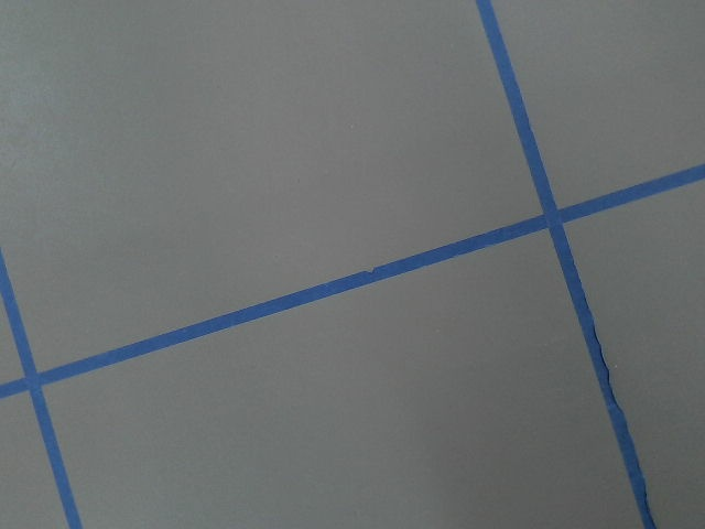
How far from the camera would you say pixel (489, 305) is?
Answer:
368mm
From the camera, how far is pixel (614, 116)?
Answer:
363mm
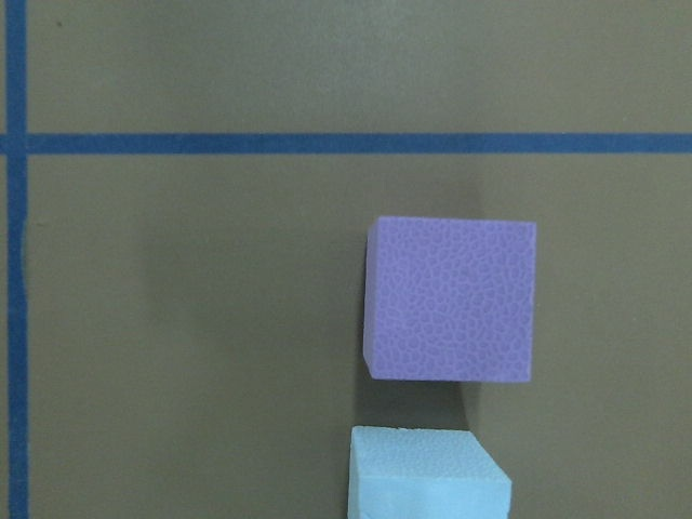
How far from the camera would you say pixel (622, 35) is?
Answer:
252mm
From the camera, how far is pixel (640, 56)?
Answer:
253mm
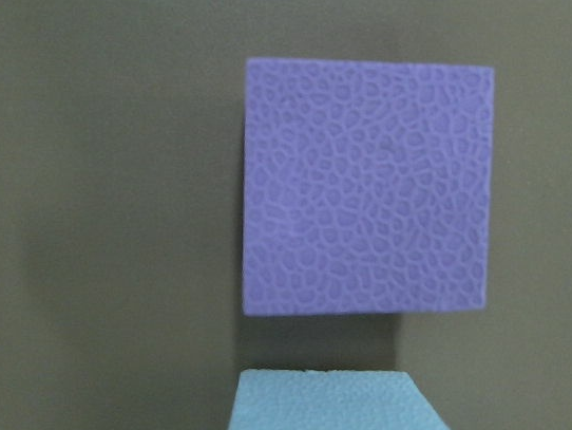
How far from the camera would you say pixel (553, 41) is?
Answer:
179mm
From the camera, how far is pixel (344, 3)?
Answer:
170mm
